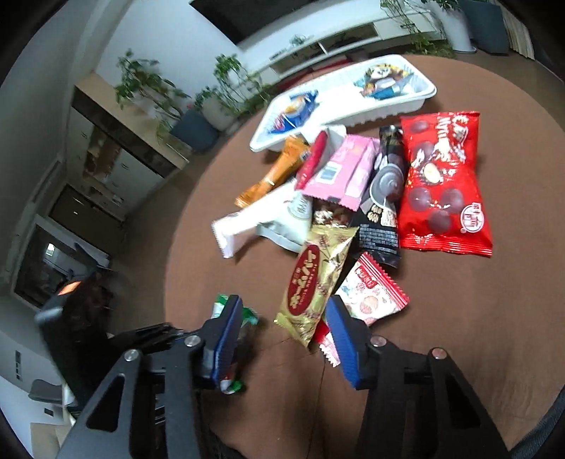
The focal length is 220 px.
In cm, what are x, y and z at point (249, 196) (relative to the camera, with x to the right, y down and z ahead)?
(-4.1, -5.9, 25.6)

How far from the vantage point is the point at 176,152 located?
97.37 inches

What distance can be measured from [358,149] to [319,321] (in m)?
0.14

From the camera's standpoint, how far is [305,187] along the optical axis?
0.525ft

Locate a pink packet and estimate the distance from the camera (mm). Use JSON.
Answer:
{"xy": [346, 169], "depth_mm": 152}

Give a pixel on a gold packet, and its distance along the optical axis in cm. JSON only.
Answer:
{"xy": [314, 282], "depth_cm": 13.9}

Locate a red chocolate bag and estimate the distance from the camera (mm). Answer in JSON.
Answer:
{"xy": [441, 183], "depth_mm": 106}

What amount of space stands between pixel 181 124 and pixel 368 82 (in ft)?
7.57

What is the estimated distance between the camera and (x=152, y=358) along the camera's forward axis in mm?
59

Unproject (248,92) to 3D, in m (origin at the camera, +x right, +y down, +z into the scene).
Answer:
(-0.321, -1.382, 1.593)

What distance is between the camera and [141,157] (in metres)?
2.48

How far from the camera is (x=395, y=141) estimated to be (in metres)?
0.14

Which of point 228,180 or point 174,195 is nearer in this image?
point 228,180

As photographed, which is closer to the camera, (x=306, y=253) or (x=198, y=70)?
(x=306, y=253)

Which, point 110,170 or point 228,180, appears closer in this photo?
point 228,180

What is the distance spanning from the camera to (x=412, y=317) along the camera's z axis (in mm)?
107

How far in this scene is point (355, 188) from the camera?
0.467 ft

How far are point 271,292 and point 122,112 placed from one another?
316.6 centimetres

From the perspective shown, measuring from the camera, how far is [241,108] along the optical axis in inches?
68.82

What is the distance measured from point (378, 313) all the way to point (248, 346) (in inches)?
4.27
